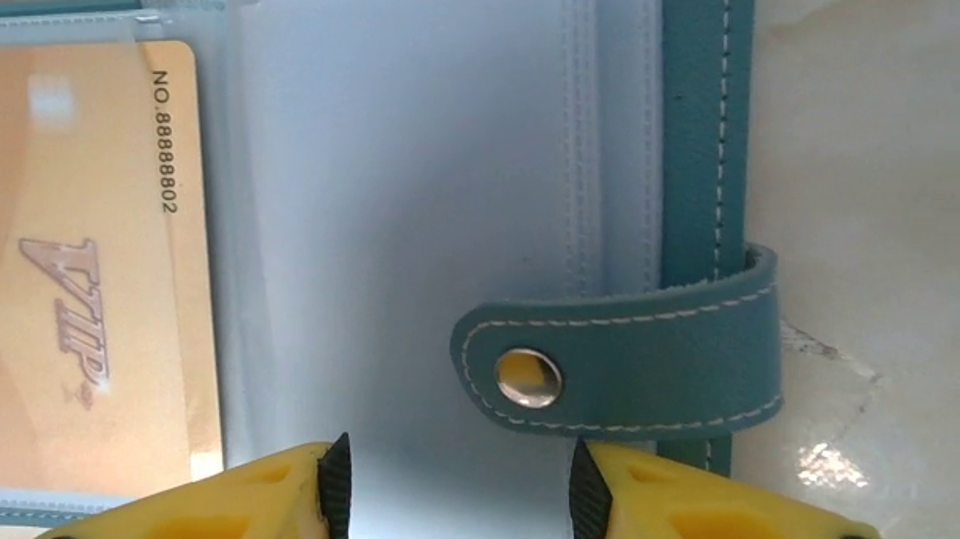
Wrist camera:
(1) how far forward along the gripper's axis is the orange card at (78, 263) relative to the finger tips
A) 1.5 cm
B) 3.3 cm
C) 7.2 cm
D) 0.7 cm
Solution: B
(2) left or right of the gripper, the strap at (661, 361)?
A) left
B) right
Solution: B
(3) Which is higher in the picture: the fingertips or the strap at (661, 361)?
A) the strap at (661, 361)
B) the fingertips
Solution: A
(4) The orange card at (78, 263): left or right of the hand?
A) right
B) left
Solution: B
